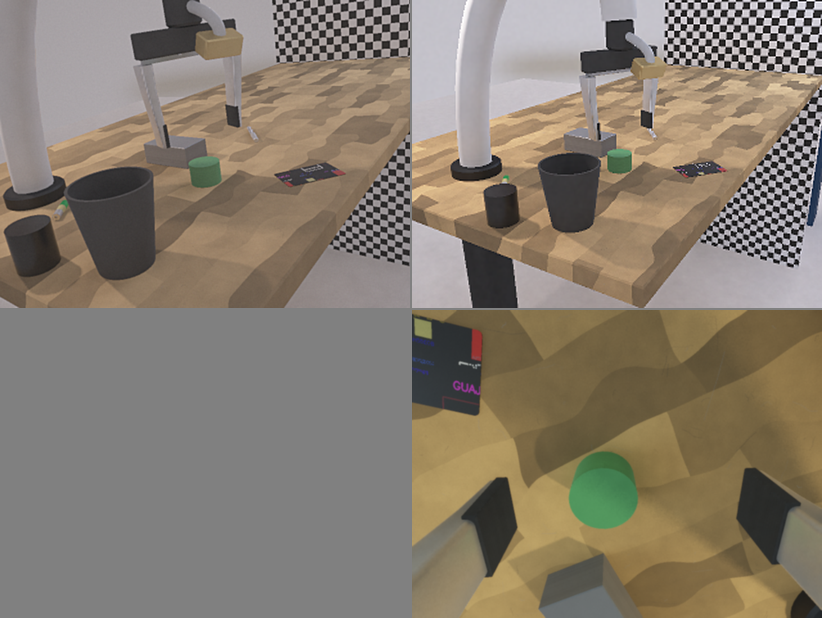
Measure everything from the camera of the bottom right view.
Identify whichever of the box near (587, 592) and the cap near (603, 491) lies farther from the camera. The box
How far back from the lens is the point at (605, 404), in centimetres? 18.3 centimetres
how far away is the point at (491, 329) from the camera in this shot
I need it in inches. 6.5 inches
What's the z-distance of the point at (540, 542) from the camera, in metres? 0.225 metres
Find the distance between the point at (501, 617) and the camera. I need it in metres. 0.258 metres
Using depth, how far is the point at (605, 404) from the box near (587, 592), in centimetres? 13.8 centimetres
